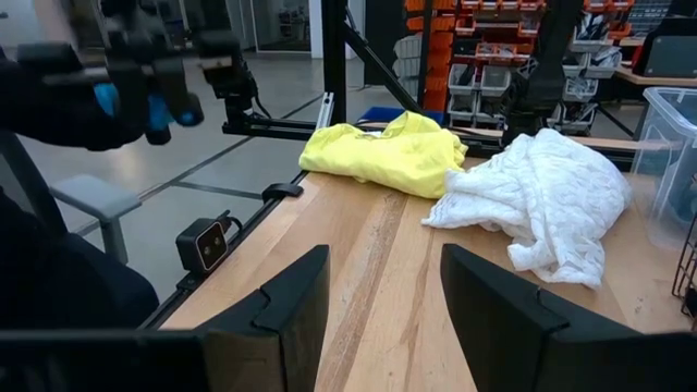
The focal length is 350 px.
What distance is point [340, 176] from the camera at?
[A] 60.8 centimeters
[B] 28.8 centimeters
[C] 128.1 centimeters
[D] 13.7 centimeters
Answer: A
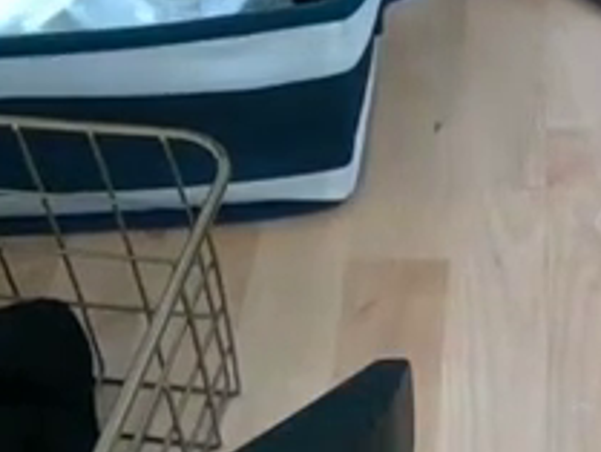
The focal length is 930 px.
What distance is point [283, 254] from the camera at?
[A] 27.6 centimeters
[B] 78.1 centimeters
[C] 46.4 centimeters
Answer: C
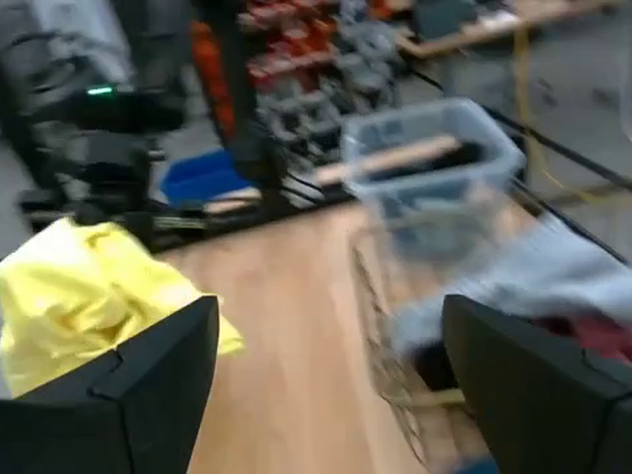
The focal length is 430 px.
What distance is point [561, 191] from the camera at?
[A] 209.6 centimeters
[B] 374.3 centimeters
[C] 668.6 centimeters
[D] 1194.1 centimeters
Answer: A
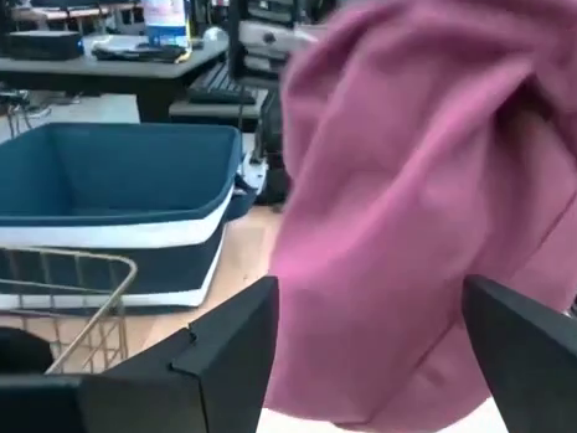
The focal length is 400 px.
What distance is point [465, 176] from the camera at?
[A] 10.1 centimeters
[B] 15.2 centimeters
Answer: A
